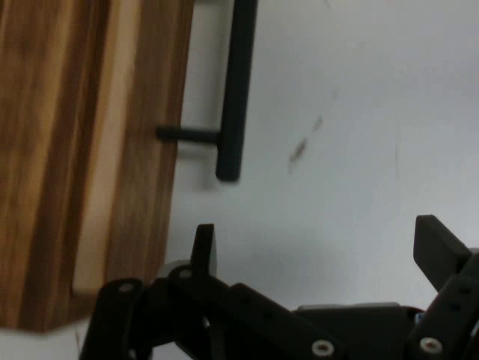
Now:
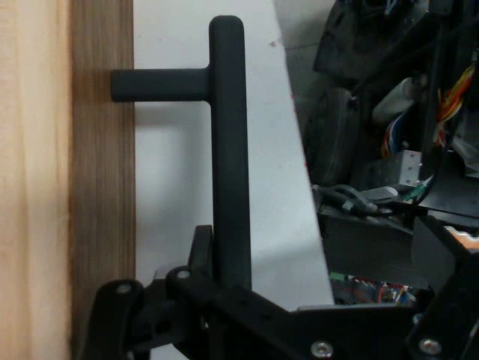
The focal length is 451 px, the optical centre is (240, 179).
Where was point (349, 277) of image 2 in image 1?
out of view
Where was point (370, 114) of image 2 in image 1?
out of view
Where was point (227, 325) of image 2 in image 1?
on the gripper
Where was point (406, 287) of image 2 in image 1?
out of view
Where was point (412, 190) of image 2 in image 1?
out of view
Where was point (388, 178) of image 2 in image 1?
out of view
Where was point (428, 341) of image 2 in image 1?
on the gripper
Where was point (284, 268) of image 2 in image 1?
out of view
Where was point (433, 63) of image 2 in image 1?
out of view
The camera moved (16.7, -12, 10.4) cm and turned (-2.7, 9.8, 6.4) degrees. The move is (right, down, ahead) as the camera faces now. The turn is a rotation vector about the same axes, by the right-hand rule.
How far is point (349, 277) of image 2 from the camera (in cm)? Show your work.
Match in image 1: out of view, so can't triangulate
Estimated depth ≈ 64.9 cm
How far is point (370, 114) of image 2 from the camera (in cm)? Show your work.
Match in image 1: out of view, so can't triangulate
Estimated depth ≈ 68.6 cm
